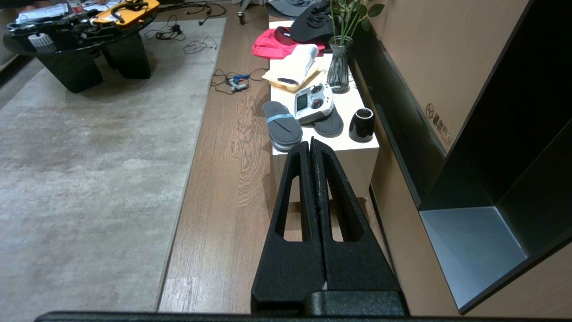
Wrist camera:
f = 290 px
(1) Is pixel (x=449, y=133) set back farther from the camera than pixel (x=340, y=19)?
Solution: No.
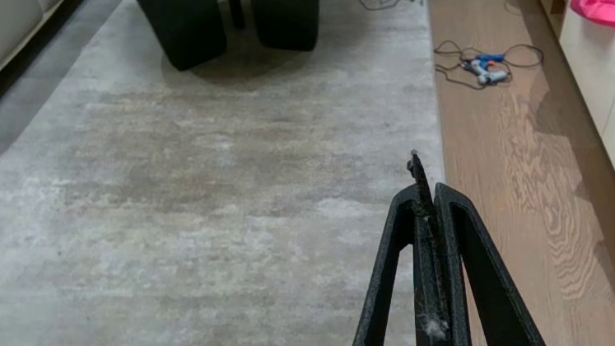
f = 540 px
(2) Is pixel (x=118, y=42) set back farther from the camera than pixel (x=241, y=161)?
Solution: Yes.
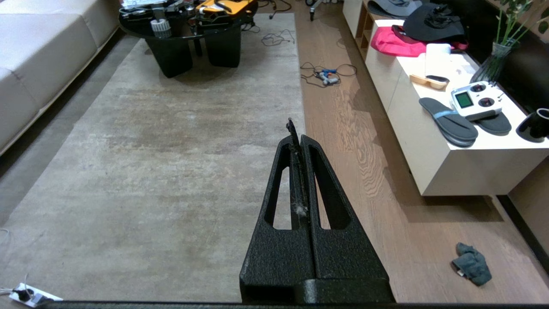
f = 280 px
(3) Is pixel (x=238, y=110) set back farther from the camera than pixel (x=182, y=172)?
Solution: Yes.
